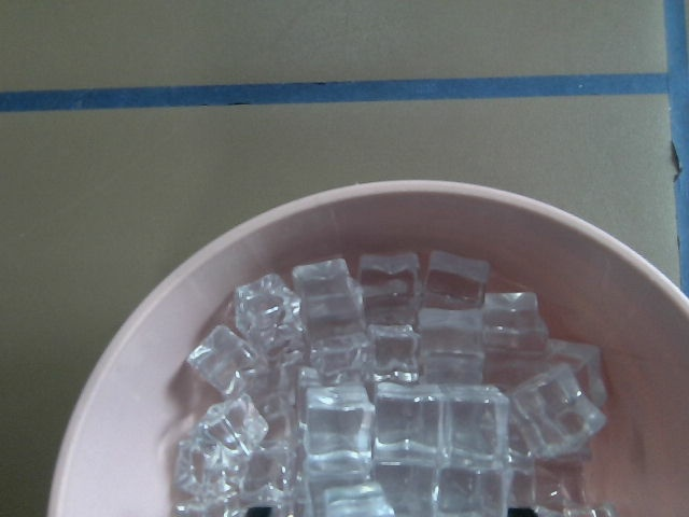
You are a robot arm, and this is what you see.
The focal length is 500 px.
**Between pixel (188,102) and pixel (466,371), which is at greater depth?**
That's pixel (188,102).

**Estimate the distance from the camera to pixel (5,196). Give it in inches.**
About 9.4 inches.

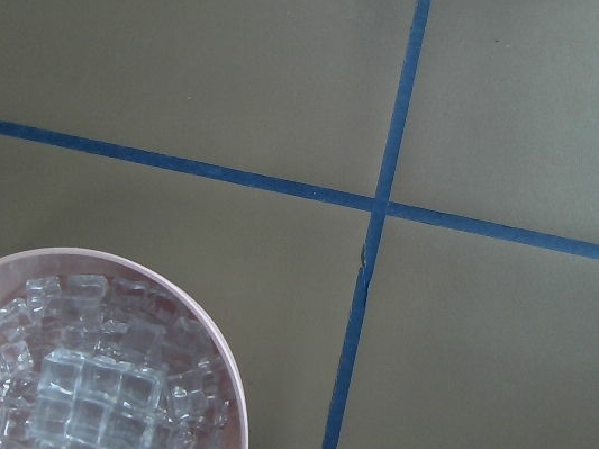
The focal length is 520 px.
**Estimate the distance from the camera to pixel (1,423). Give it in inches.**
About 12.9 inches.

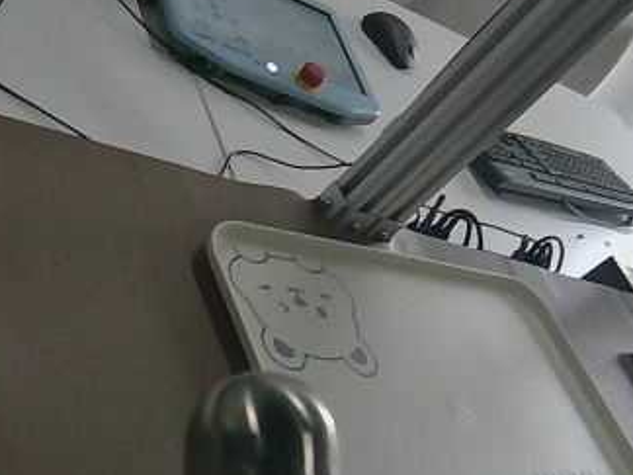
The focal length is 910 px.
**Estimate the distance from the camera to pixel (430,259). Give it in inches.**
About 30.4 inches.

